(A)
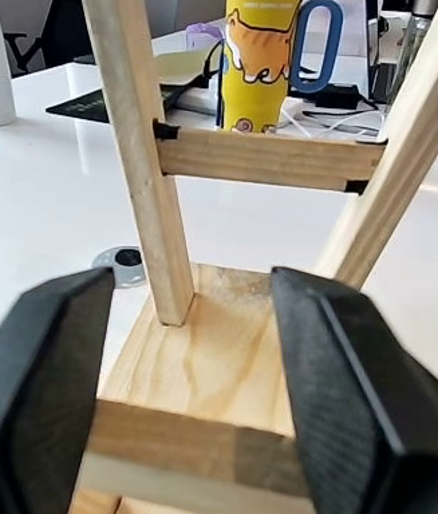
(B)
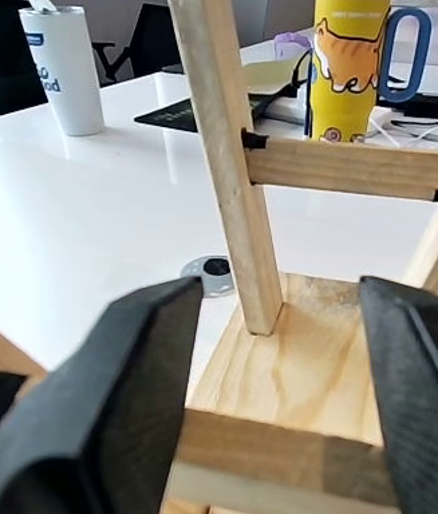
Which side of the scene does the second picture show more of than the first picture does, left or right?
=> left
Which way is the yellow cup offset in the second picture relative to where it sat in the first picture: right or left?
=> right
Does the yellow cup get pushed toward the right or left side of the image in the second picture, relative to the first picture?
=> right
